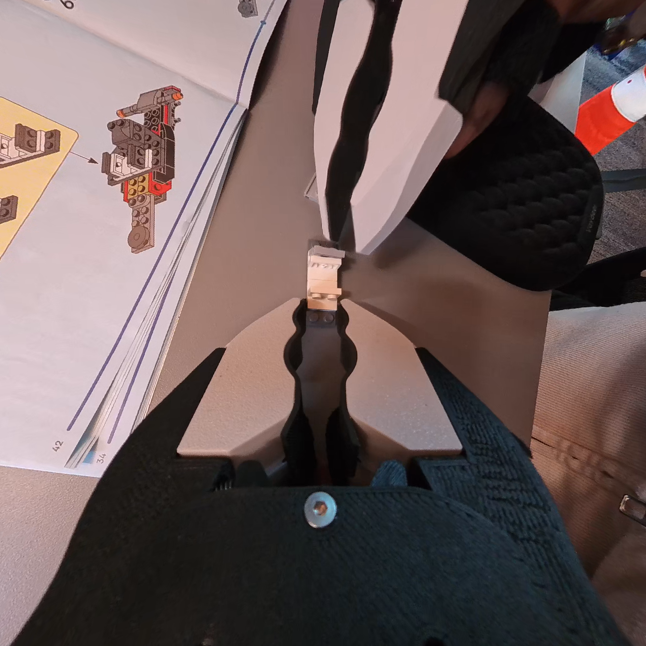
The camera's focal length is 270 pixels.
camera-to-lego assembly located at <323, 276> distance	143 millimeters
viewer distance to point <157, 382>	123 millimeters
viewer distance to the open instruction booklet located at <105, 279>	124 millimeters
